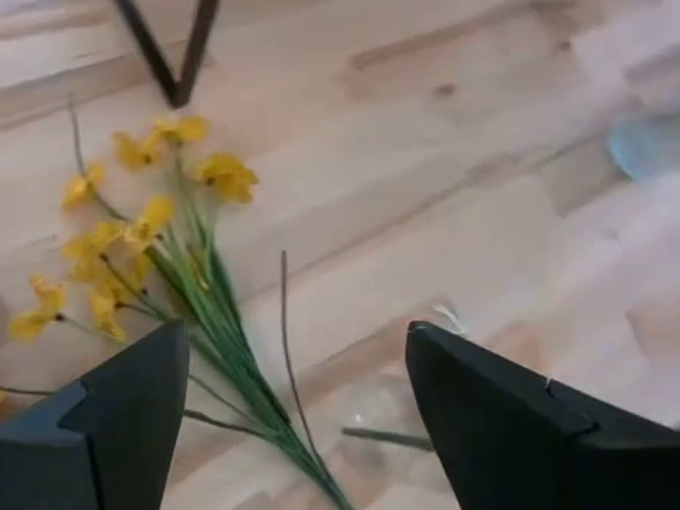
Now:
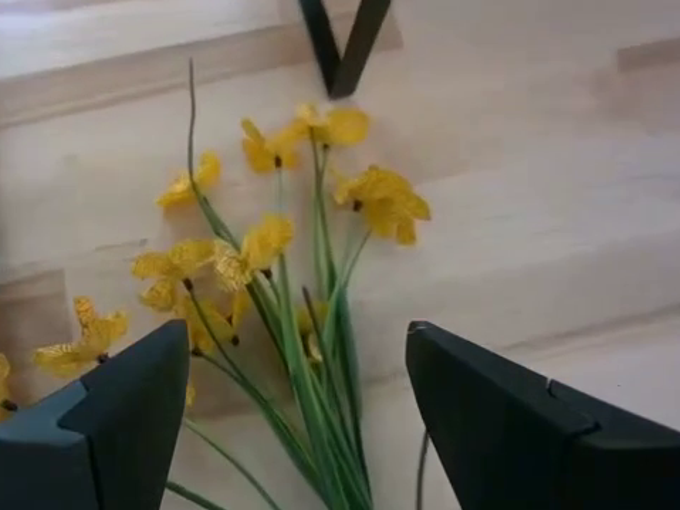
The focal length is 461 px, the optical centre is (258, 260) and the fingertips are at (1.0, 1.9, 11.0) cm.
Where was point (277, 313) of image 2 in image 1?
[173, 264]
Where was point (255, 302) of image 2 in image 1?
[152, 260]
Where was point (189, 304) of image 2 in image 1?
[106, 272]
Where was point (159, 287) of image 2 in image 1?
[82, 264]
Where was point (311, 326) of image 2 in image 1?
[197, 267]
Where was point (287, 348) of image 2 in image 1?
[184, 286]
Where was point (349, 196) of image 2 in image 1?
[204, 176]
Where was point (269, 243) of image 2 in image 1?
[158, 216]
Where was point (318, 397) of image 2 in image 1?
[214, 317]
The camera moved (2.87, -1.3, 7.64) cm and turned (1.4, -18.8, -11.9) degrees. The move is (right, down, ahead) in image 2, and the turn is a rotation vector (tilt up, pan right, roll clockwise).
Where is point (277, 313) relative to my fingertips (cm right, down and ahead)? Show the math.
Same point in image 1: (173, 264)
Lens distortion: small
Corrected for the turn = (173, 264) rotated by (-1.4, 18.8, 11.9) degrees = (324, 273)
Shift in x = 324 - 277 = 47 px
Pixels from centre = 324 - 258 = 66 px
Depth = (focal length * move right - pixels from centre * move ahead) / shift = (461 * 2.87 - 66 * 7.64) / 47 = (1323.07 - 504.24) / 47 = 818.83 / 47 = 17.4 cm
Right of the camera = (x - centre x) * depth / focal length = (277 - 258) * 17.4 / 461 = 0.7 cm
Down from the camera = (y - centre y) * depth / focal length = (313 - 260) * 17.4 / 461 = 2.0 cm
From the fingertips = (right, down, depth) - fingertips = (0.7, 2.0, 17.4) - (1.0, 1.9, 11.0) = (-0.3, 0.1, 6.4) cm
Between the fingers? no
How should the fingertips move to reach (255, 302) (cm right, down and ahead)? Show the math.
Same point in image 1: (152, 260)
Lens distortion: small
Corrected for the turn = (152, 260) rotated by (-1.4, 18.8, 11.9) degrees = (305, 265)
Shift in x = 305 - 255 = 50 px
Pixels from centre = 305 - 258 = 47 px
Depth = (focal length * move right - pixels from centre * move ahead) / shift = (461 * 2.87 - 47 * 7.64) / 50 = (1323.07 - 359.08) / 50 = 963.99 / 50 = 19.3 cm
Right of the camera = (x - centre x) * depth / focal length = (255 - 258) * 19.3 / 461 = -0.1 cm
Down from the camera = (y - centre y) * depth / focal length = (302 - 260) * 19.3 / 461 = 1.8 cm
From the fingertips = (right, down, depth) - fingertips = (-0.1, 1.8, 19.3) - (1.0, 1.9, 11.0) = (-1.1, -0.1, 8.3) cm
Between the fingers? no
